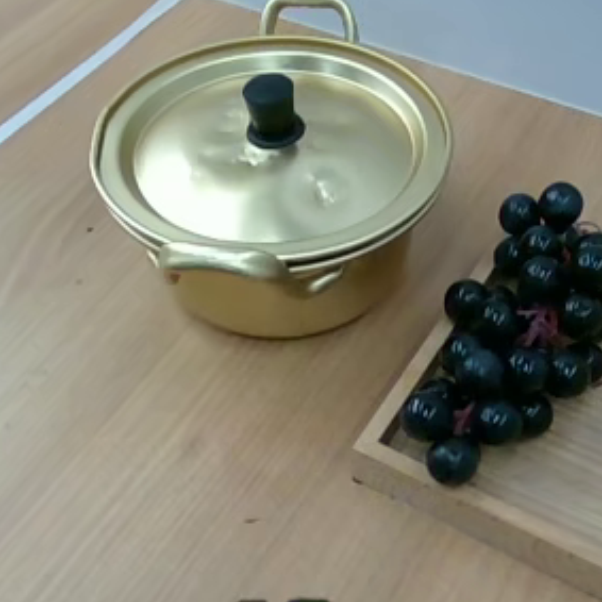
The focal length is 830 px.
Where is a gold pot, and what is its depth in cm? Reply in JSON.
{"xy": [271, 164], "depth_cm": 37.6}
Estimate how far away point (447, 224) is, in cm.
46.3
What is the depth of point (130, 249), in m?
0.450
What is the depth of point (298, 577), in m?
0.339
